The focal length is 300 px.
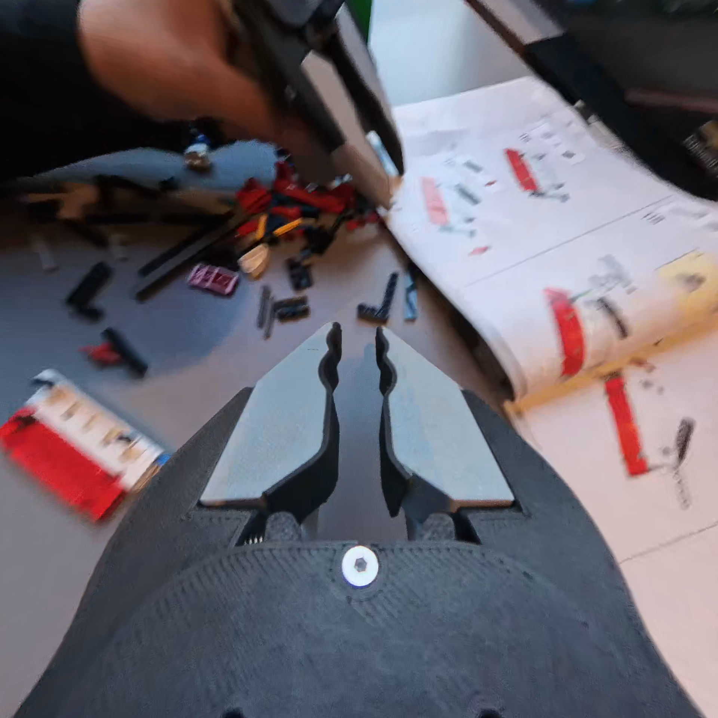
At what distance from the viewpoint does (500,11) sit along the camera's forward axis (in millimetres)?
355

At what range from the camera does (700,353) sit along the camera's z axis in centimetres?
20.1

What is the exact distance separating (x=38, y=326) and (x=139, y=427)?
0.113 meters

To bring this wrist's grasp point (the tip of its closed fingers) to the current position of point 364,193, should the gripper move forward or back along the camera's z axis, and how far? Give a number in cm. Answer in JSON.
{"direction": "forward", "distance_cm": 6.4}

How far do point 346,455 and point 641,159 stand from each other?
1.200ft

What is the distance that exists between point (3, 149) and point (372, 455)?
1.007ft

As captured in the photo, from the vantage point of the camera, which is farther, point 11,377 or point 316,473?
point 11,377

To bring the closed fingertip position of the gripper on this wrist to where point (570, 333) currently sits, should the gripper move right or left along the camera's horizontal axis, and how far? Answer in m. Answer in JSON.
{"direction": "right", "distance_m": 0.115}

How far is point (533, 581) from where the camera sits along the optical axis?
4.8 cm

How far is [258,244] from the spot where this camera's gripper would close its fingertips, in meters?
0.137

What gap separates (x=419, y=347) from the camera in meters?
0.209

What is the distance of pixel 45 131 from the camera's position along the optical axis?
0.189 metres

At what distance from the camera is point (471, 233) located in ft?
0.696

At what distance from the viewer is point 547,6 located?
34.8cm

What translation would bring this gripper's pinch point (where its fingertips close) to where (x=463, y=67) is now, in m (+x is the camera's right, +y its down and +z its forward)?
(0.111, -0.294, 0.166)

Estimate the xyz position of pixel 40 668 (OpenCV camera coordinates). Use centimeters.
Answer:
(-15.7, 15.3, 14.9)

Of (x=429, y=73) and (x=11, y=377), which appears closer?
(x=11, y=377)

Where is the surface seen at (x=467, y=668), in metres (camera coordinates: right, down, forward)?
(0.014, 0.041, 0.040)

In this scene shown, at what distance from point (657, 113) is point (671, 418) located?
0.961 feet

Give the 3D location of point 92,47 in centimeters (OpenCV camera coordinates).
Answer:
(-13.9, -16.2, 15.7)

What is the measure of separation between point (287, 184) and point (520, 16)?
0.371m

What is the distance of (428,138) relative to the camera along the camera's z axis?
268mm

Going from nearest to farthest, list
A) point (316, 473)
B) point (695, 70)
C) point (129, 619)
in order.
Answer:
point (129, 619) < point (316, 473) < point (695, 70)

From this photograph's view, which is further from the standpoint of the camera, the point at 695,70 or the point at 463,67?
the point at 463,67

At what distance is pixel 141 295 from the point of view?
0.728 ft

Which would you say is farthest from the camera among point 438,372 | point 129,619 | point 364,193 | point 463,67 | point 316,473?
point 463,67

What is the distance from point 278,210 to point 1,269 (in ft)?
0.705
